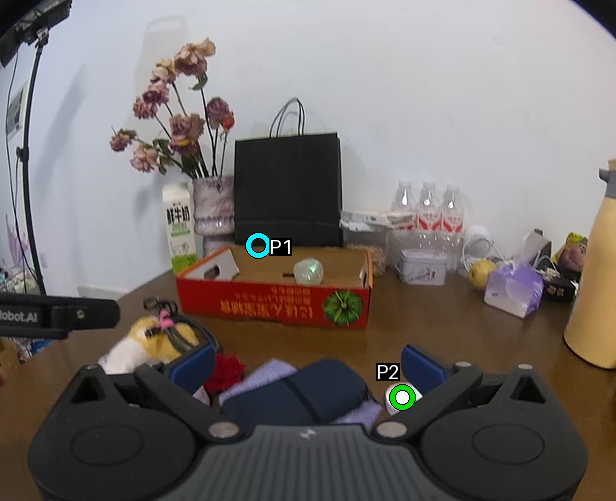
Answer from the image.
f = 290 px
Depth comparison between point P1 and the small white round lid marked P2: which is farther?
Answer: point P1
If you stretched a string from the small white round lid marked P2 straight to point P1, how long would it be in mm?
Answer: 509 mm
